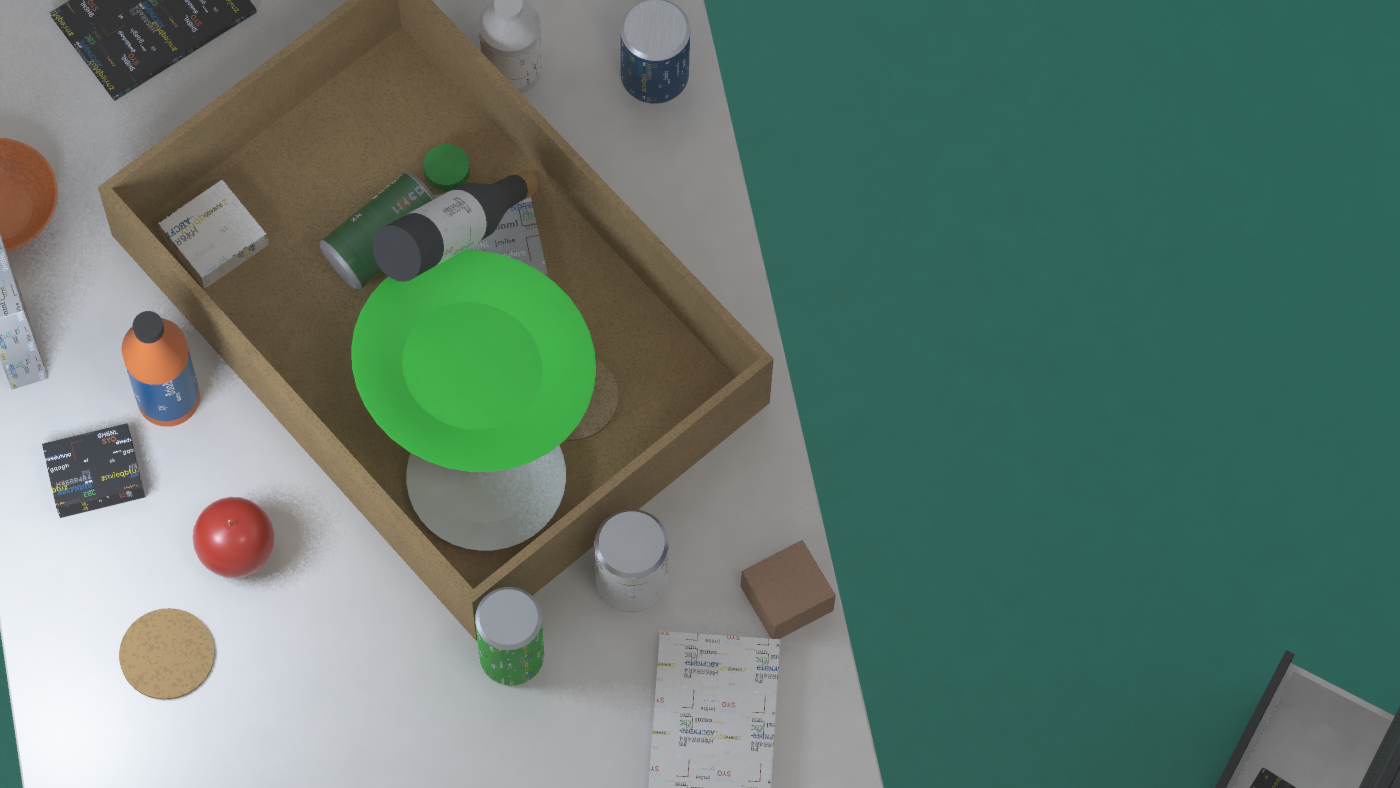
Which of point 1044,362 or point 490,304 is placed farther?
point 1044,362

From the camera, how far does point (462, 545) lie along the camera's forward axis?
4.006 meters

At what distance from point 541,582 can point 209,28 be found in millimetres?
735

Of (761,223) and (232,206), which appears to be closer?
(232,206)

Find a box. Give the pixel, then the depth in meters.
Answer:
(93, 470), 4.023 meters

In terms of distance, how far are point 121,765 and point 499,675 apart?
39.0 cm

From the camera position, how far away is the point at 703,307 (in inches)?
158.62

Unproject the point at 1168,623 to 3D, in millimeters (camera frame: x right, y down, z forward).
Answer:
(598, 293, 5000)

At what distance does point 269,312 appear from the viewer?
4122mm

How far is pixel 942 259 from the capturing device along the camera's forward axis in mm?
5187

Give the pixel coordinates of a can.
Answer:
(654,51)

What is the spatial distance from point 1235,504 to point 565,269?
1.269 m

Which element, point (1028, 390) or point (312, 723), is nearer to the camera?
point (312, 723)

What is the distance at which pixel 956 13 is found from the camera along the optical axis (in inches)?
209.69

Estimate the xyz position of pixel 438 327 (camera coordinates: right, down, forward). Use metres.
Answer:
(-0.268, -0.068, 4.014)

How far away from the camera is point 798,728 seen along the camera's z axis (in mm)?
3962

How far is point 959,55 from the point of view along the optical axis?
17.395 feet

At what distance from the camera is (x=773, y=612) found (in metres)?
3.956

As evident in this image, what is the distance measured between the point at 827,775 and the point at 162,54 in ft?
3.508
